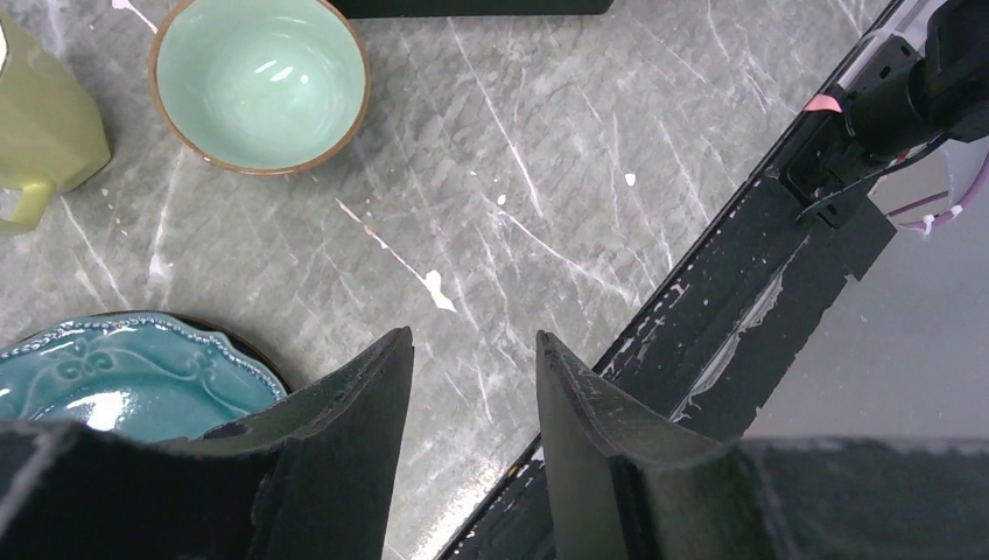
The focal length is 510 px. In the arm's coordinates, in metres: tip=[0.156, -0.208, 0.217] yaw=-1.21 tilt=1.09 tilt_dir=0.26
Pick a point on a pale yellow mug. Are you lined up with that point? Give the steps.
Pale yellow mug: at (53, 137)
Spot straight below the gripper: (422, 364)
Error right in the image ≈ -0.204 m
Error up in the image ≈ 0.111 m
Image right, in the arm's axes = (cos(yaw), sin(yaw)) = (cos(-1.21), sin(-1.21)) = (0.353, -0.936)
Image up, in the arm's axes = (-sin(yaw), cos(yaw)) = (0.936, 0.353)
Move = error right * image right + error up * image up = -0.204 * (0.353, -0.936) + 0.111 * (0.936, 0.353) = (0.032, 0.230) m
Target = tip + move = (0.156, -0.208) + (0.032, 0.230) = (0.188, 0.022) m
Length of the move = sqrt(0.032^2 + 0.230^2) = 0.232 m
Lined up (within 0.02 m)? 0.232 >= 0.02, so no
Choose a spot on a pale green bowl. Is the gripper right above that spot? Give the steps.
Pale green bowl: at (259, 61)
Spot straight below the gripper: (422, 364)
Error right in the image ≈ -0.115 m
Error up in the image ≈ 0.188 m
Image right, in the arm's axes = (cos(yaw), sin(yaw)) = (cos(-1.21), sin(-1.21)) = (0.353, -0.936)
Image up, in the arm's axes = (-sin(yaw), cos(yaw)) = (0.936, 0.353)
Move = error right * image right + error up * image up = -0.115 * (0.353, -0.936) + 0.188 * (0.936, 0.353) = (0.135, 0.174) m
Target = tip + move = (0.156, -0.208) + (0.135, 0.174) = (0.291, -0.034) m
Length of the move = sqrt(0.135^2 + 0.174^2) = 0.220 m
Lined up (within 0.02 m)? 0.220 >= 0.02, so no
